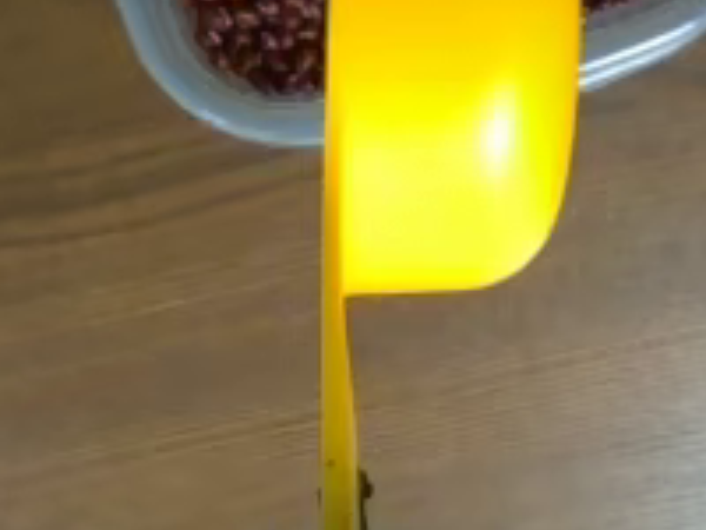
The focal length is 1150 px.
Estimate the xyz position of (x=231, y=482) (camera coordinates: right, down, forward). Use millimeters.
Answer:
(-39, 69, 373)

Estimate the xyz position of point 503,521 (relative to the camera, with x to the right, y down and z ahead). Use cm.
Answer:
(4.8, 8.1, 37.3)

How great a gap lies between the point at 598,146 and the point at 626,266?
39 mm

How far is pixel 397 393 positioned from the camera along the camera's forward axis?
366 mm

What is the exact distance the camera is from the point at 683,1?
27.1 cm

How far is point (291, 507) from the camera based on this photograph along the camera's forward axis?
14.70 inches

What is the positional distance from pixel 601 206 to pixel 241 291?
0.115 m

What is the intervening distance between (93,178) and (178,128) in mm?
31

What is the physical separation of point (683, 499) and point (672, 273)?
73 millimetres

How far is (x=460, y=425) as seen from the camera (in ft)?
1.205

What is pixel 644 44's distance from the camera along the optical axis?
0.888 ft

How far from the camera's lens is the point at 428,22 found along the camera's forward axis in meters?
0.121

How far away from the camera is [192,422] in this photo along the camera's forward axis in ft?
1.214

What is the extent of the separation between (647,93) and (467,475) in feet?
0.435

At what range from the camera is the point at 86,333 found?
1.201 feet

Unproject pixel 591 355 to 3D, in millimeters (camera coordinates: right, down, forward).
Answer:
(75, 28, 362)

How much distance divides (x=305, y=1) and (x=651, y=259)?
13.9 cm

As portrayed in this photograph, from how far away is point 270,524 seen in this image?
0.375 m
